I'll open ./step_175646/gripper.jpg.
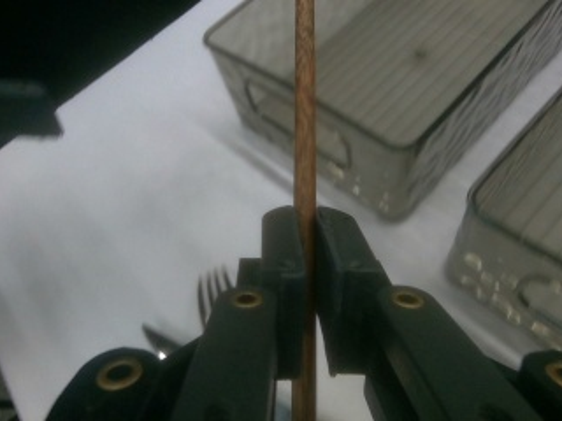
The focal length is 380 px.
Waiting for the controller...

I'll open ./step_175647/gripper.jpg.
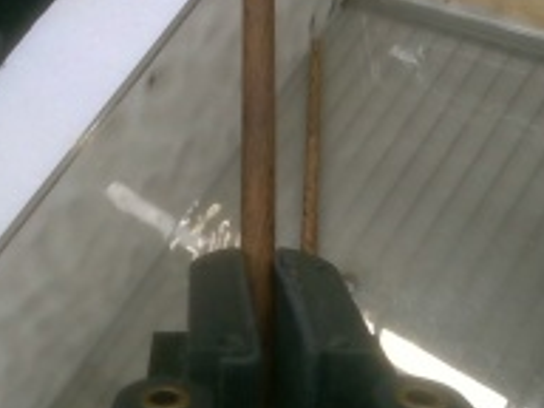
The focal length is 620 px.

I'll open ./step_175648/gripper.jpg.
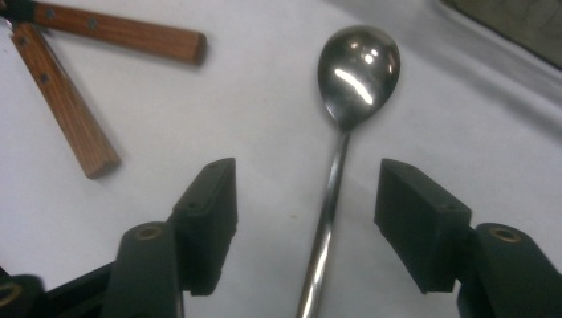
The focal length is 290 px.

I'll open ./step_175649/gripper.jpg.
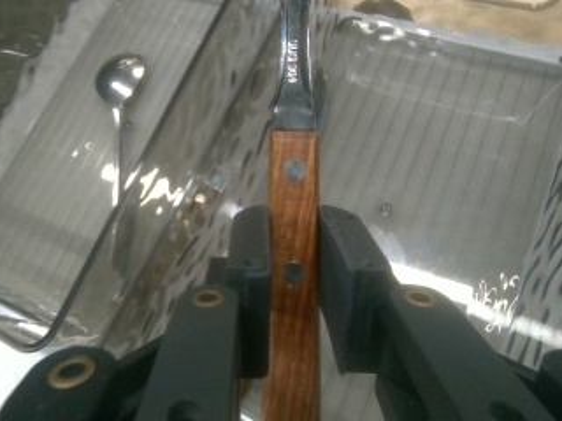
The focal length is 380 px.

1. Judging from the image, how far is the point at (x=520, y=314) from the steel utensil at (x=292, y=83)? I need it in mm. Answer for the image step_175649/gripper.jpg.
About 172 millimetres.
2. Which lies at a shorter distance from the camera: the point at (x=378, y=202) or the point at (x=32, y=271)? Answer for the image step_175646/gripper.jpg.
The point at (x=378, y=202) is closest.
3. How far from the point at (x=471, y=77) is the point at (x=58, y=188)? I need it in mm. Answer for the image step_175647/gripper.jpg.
Roughly 170 millimetres in a straight line.
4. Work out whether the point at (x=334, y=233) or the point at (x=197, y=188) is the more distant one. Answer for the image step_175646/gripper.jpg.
The point at (x=197, y=188) is further.
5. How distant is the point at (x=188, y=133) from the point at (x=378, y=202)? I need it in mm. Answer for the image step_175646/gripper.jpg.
Around 164 millimetres.
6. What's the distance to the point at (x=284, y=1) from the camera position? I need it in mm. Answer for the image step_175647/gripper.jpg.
The camera is 264 millimetres from the point at (x=284, y=1).
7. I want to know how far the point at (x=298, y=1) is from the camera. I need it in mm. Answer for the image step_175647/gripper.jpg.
Depth: 271 millimetres.
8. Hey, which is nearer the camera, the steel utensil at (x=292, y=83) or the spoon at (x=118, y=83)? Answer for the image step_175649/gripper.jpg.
The nearer one is the steel utensil.
